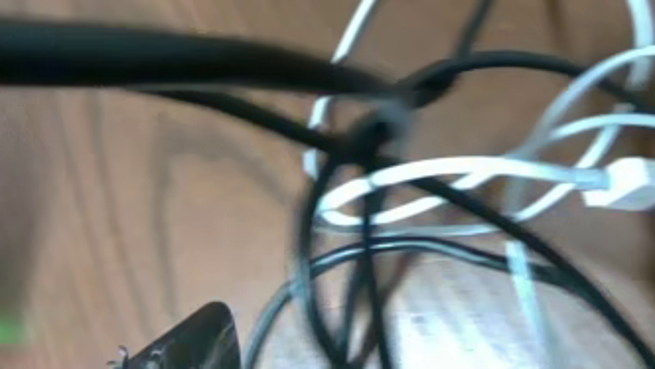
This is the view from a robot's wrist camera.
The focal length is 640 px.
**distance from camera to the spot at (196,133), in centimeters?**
28 cm

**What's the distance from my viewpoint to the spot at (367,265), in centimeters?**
22 cm

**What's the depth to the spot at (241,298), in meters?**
0.25 m

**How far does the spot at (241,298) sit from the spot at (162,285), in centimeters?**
4 cm

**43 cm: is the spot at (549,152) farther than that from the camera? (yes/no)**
no

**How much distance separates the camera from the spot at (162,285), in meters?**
0.27 m

